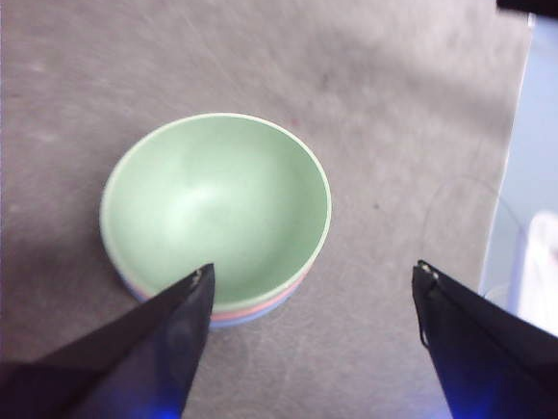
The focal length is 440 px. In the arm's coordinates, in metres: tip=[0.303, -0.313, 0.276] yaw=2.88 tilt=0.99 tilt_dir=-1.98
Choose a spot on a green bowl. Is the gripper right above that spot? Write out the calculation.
Green bowl: pixel (225, 190)
Spot straight below the gripper: (243, 413)
Gap right in the image ≈ -0.036 m
Gap up in the image ≈ 0.172 m
Image right, in the arm's axes = (cos(yaw), sin(yaw)) = (cos(2.88), sin(2.88)) = (-0.966, 0.259)
Image up, in the arm's axes = (-sin(yaw), cos(yaw)) = (-0.259, -0.966)
Move = gap right × image right + gap up × image up = -0.036 × (-0.966, 0.259) + 0.172 × (-0.259, -0.966) = (-0.010, -0.175) m
Goal = tip + move = (0.303, -0.313) + (-0.010, -0.175) = (0.293, -0.488) m
Distance to move = √((-0.010)² + (-0.175)²) = 0.175 m
Lined up (within 0.02 m)? 0.175 ≥ 0.02, so no
